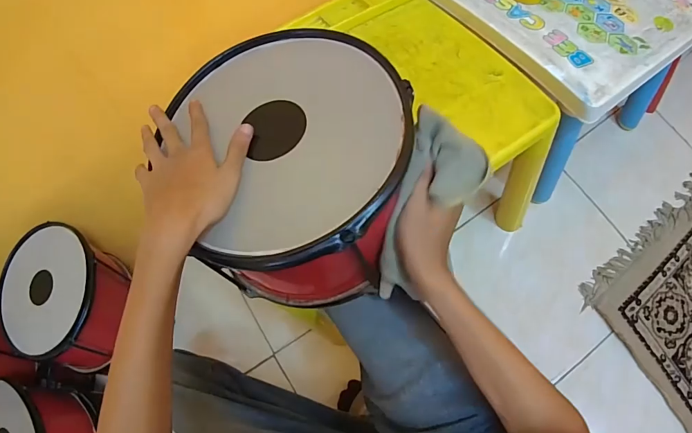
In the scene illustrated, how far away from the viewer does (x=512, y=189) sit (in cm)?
77.3

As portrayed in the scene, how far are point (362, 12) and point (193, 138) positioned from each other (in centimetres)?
44.9

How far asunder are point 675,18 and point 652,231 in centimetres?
49.4

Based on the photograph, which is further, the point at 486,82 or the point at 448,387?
the point at 486,82

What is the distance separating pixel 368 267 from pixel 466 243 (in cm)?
50.6

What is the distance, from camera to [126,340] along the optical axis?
292 millimetres

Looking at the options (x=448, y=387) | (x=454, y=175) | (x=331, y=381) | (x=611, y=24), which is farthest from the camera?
(x=331, y=381)

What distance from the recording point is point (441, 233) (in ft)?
1.293

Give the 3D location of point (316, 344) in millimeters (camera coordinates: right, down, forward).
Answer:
(-63, 271, 875)

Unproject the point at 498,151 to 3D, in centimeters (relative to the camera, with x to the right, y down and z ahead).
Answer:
(20.2, -8.7, 53.8)

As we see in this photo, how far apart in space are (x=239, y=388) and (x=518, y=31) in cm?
71.1

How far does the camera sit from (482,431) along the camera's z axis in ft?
1.314

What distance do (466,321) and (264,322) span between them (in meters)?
0.616

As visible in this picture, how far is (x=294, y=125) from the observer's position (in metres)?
0.396

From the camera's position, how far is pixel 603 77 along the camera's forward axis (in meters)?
0.524

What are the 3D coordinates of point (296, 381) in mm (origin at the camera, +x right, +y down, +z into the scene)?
(-108, 350, 857)

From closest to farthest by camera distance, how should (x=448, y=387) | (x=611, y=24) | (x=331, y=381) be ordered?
(x=448, y=387), (x=611, y=24), (x=331, y=381)

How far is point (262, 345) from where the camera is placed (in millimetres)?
891

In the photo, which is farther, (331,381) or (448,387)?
(331,381)

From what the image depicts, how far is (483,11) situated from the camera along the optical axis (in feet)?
2.027

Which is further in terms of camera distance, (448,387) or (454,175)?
(448,387)

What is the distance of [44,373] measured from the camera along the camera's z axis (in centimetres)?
72.0

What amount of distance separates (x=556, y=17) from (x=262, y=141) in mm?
542
